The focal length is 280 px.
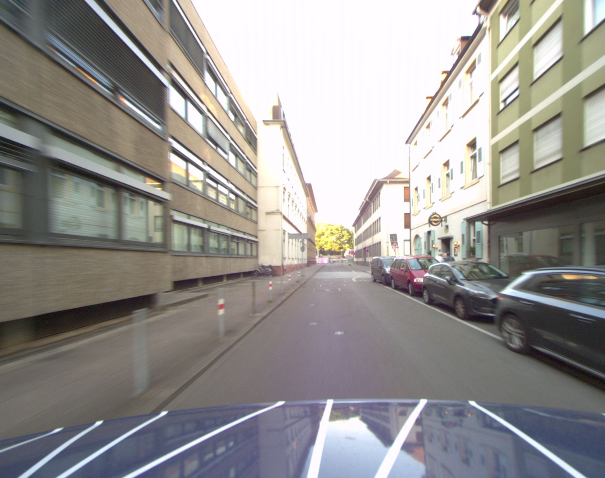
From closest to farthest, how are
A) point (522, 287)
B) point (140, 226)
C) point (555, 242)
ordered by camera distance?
1. point (522, 287)
2. point (555, 242)
3. point (140, 226)

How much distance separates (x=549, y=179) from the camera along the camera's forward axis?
814cm

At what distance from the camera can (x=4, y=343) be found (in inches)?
178

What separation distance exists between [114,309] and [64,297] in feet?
5.36

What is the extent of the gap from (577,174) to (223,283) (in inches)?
683

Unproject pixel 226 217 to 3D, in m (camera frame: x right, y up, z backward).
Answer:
(-4.62, 1.25, -18.12)

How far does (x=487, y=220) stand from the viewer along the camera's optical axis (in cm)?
1026

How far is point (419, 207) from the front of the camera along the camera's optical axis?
825 inches

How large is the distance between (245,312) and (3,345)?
518cm

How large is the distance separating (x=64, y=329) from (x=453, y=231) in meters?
16.2

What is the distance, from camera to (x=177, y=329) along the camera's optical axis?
6675 millimetres

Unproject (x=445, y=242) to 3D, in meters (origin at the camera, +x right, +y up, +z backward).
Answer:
(8.84, -0.20, -16.19)

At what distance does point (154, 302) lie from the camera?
26.2ft

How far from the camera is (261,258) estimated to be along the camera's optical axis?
25480 millimetres

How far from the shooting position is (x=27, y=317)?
14.8 feet

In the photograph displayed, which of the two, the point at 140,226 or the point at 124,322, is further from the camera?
the point at 140,226

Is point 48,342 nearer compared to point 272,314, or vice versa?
point 48,342

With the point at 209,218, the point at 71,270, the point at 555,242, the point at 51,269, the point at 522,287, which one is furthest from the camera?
the point at 209,218

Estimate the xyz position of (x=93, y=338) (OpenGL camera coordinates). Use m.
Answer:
(-4.23, -2.06, -6.01)

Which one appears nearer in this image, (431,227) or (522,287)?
(522,287)

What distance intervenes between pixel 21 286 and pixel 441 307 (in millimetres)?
8990

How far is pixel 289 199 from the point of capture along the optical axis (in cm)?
3163

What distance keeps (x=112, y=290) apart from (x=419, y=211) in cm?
2000
